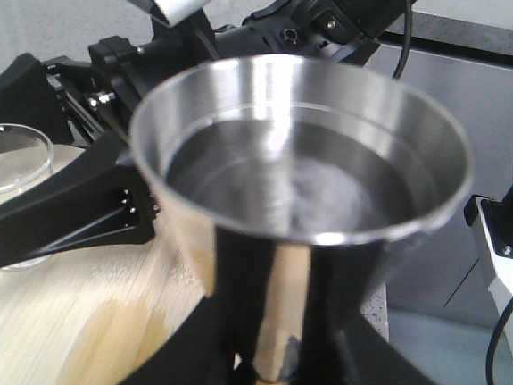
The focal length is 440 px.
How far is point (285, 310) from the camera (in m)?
0.061
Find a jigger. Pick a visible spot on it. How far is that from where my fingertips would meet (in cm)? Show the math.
Where the fingertips would meet: pixel (274, 300), depth ~ 11.6 cm
Jigger: pixel (298, 172), depth ~ 11.0 cm
Forward = object depth - fingertip depth = 11.0 - 11.6 = -0.6 cm
Right of the fingertips ~ 0.6 cm
Down from the fingertips ~ -3.4 cm
Straight-line distance = sqrt(forward**2 + right**2 + down**2) = sqrt((-0.6)**2 + 0.6**2 + (-3.4)**2) = 3.5 cm
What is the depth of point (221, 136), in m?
0.097
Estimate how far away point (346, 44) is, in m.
0.278
